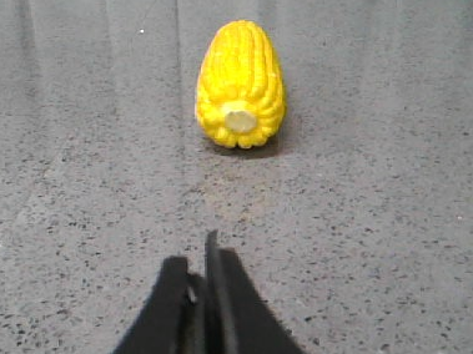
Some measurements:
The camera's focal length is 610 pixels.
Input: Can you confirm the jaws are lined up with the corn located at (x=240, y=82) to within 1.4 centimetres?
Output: No.
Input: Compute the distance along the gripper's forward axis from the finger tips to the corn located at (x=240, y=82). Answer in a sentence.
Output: The along-axis distance from the fingertips to the corn located at (x=240, y=82) works out to 8.8 inches.
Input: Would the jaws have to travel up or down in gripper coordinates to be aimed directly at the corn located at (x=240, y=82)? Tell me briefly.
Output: The gripper should go down.
